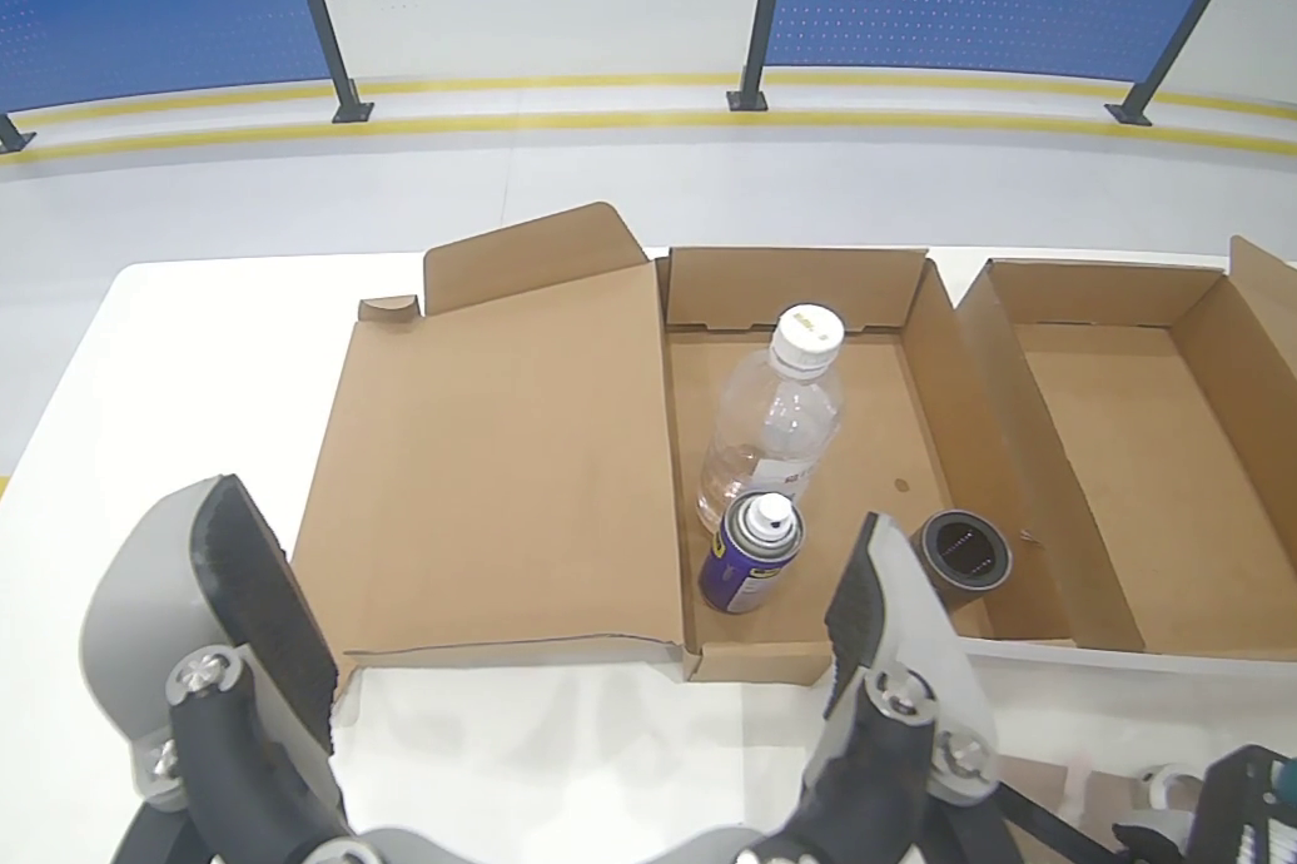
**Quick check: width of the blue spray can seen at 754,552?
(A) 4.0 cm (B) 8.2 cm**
(A)

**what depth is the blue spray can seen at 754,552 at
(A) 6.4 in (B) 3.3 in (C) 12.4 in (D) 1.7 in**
(C)

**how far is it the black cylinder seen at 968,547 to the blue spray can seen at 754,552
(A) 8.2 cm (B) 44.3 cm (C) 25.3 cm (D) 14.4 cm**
(D)

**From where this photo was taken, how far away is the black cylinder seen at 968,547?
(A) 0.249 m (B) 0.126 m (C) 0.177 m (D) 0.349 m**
(D)

